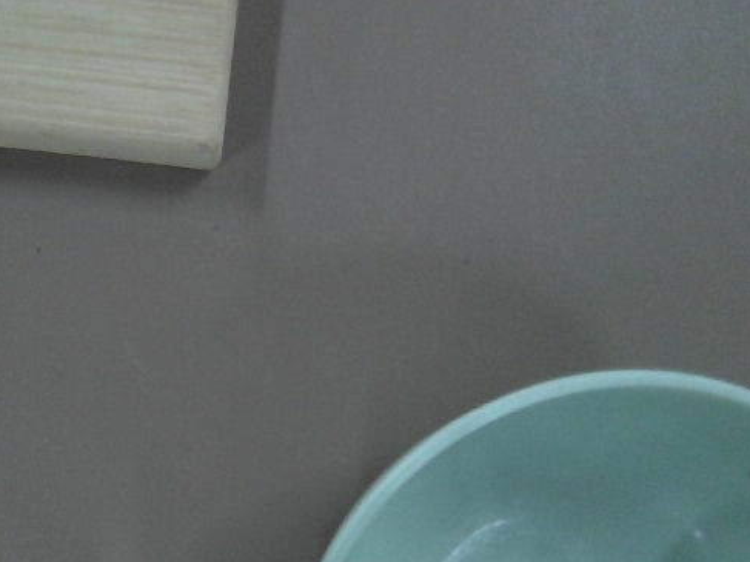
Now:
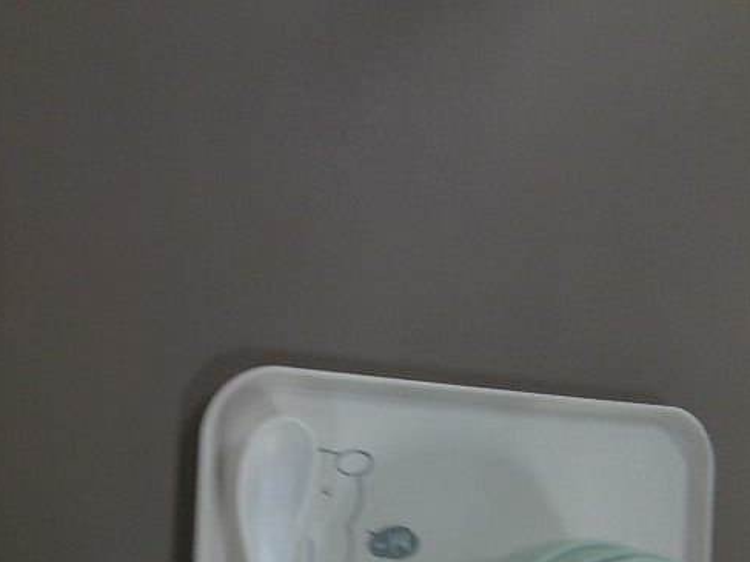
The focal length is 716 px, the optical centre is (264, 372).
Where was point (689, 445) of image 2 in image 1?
out of view
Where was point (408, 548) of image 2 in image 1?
out of view
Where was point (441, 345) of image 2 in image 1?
out of view
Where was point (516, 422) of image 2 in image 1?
out of view
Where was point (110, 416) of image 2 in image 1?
out of view
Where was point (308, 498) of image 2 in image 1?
out of view
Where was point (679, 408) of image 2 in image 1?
out of view
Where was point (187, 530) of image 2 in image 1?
out of view
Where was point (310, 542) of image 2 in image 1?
out of view
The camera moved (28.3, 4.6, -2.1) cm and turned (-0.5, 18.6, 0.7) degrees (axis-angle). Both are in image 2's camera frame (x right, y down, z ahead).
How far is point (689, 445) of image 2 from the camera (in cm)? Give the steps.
Same point in image 1: out of view, so can't triangulate
Estimated depth ≈ 42.1 cm
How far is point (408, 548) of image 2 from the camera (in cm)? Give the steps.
Same point in image 1: out of view, so can't triangulate
Estimated depth ≈ 35.7 cm
